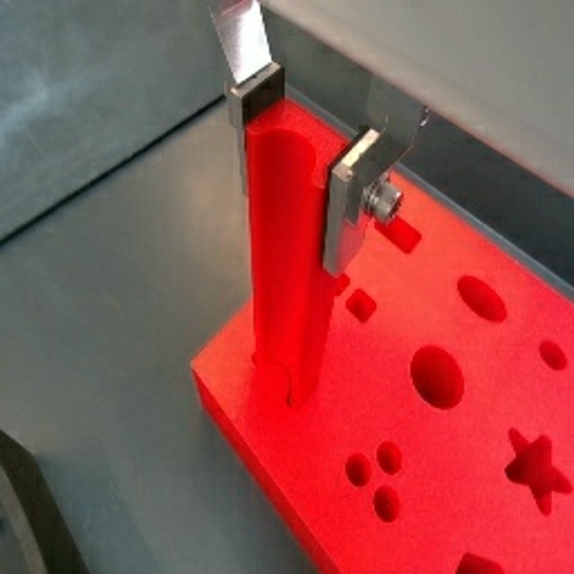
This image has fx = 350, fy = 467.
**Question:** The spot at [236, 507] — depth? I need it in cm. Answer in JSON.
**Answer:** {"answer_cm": 24}

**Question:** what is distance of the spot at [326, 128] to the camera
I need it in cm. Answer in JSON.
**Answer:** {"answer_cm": 13}

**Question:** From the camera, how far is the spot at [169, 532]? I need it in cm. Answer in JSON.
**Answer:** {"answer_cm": 23}

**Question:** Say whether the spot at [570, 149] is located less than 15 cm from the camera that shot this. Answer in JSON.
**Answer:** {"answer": true}

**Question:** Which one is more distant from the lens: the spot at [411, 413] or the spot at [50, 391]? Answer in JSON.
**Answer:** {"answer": "spot at [50, 391]"}

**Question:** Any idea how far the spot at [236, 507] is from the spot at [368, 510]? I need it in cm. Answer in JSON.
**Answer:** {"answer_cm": 9}

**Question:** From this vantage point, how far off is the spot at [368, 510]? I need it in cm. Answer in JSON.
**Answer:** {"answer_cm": 19}

